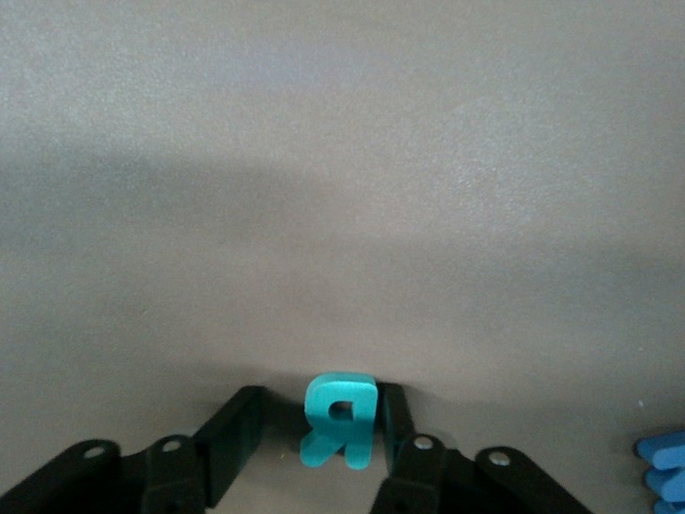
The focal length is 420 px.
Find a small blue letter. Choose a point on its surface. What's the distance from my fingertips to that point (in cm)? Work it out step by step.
Where the fingertips would meet: at (319, 418), depth ~ 16.4 cm
Small blue letter: at (338, 427), depth ~ 14.7 cm
Forward = object depth - fingertip depth = 14.7 - 16.4 = -1.7 cm
Right of the fingertips ~ 0.8 cm
Down from the fingertips ~ -0.3 cm
Distance = sqrt(forward**2 + right**2 + down**2) = sqrt((-1.7)**2 + 0.8**2 + (-0.3)**2) = 1.9 cm
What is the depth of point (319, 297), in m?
0.144
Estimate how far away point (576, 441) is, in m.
0.161
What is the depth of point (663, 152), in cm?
14.3
